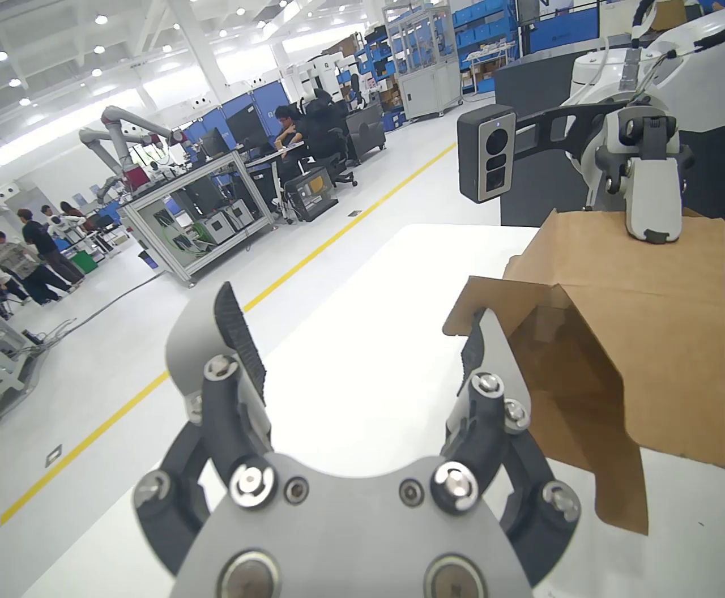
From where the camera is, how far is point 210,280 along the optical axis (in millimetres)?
2661

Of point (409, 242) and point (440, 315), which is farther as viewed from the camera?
point (409, 242)

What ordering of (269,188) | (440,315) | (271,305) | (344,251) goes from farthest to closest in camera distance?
(269,188) > (344,251) > (271,305) > (440,315)

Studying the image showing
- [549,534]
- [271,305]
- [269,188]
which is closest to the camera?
[549,534]

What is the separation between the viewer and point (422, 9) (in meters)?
4.30

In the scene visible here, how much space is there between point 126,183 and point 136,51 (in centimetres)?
441.8

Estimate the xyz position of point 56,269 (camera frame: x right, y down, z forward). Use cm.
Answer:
(-503.3, -54.3, 423.1)

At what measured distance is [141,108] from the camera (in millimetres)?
4924

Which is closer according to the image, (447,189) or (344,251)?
(344,251)

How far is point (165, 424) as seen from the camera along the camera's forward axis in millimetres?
1396

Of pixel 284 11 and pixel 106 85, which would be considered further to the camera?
pixel 284 11

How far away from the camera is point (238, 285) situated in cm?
234.2

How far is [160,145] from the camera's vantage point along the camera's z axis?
2.82 meters

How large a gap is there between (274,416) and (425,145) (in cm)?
424.4

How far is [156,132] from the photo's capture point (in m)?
2.46

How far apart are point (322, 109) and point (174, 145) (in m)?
1.82

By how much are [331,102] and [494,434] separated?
14.831ft

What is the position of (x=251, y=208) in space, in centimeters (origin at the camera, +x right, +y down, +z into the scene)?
(-117.0, -107.4, 306.3)

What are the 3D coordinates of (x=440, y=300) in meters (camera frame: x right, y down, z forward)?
(0.146, -0.002, 0.453)

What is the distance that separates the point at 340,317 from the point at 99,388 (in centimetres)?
235.1

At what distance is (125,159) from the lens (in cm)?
239.9

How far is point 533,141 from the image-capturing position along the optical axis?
232 millimetres

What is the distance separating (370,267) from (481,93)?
6.52m
